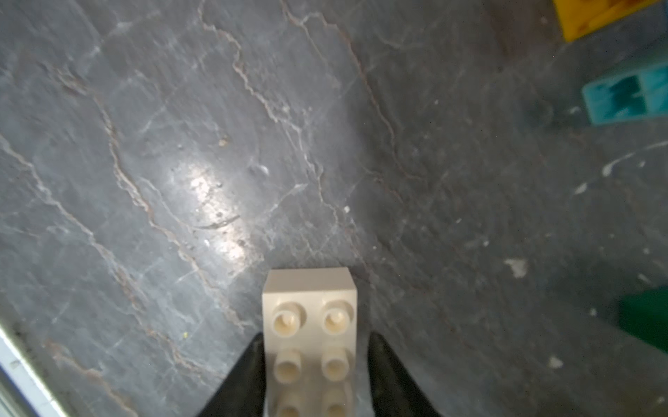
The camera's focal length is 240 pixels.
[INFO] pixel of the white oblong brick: 309,318
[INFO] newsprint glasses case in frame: 0
